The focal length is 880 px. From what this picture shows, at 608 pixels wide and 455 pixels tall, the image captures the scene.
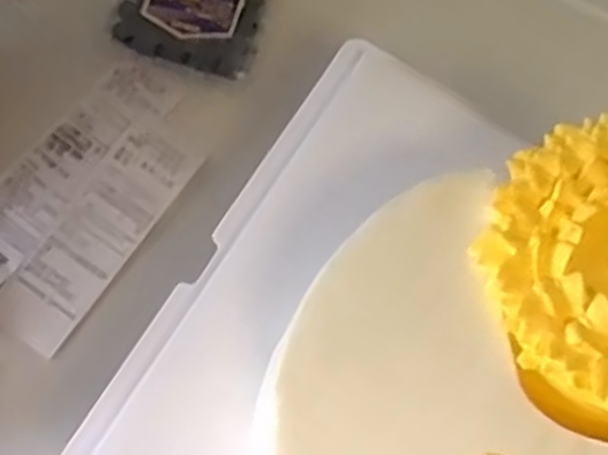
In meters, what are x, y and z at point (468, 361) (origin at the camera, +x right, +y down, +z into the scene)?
(0.064, 0.053, 0.349)

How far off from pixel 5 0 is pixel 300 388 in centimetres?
42.6

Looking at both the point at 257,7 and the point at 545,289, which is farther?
the point at 257,7

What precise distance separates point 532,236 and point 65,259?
32.7 centimetres

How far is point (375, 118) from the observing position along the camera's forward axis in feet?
1.568

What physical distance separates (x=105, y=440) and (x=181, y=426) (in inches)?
1.42

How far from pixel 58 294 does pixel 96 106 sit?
0.467ft

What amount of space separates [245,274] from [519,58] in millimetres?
414

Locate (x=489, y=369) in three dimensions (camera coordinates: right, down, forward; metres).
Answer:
(0.072, 0.056, 0.348)

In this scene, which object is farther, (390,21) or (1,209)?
(390,21)

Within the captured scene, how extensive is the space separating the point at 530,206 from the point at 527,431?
90 mm

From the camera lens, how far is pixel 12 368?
54.9 cm

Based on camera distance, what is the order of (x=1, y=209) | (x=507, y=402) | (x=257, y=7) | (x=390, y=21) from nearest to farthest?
(x=507, y=402), (x=1, y=209), (x=257, y=7), (x=390, y=21)

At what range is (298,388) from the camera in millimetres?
333

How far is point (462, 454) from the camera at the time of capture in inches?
13.12

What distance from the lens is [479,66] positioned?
0.755m

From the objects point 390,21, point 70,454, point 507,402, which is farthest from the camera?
point 390,21

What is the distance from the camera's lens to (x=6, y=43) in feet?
2.050

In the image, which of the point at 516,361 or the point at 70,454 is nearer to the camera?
the point at 516,361

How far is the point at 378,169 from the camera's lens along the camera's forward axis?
465mm

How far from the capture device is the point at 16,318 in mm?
558

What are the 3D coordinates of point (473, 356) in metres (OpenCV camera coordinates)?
(0.066, 0.051, 0.350)

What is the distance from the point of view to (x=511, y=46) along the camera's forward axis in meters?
0.767
